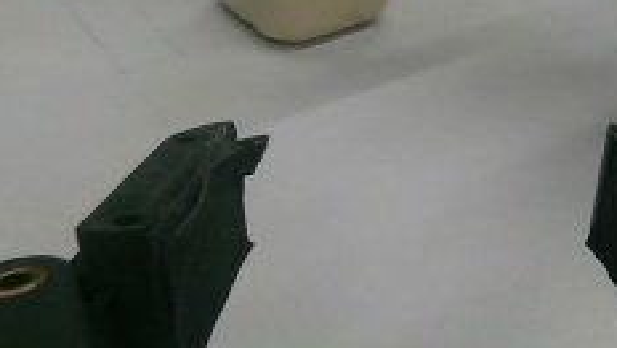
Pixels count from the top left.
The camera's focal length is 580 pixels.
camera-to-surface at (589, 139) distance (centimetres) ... 25.9
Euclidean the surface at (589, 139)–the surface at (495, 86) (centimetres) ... 5.5
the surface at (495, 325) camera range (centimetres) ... 18.4
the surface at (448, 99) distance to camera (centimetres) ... 28.0
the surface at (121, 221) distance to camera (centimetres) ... 7.9
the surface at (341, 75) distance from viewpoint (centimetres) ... 29.4
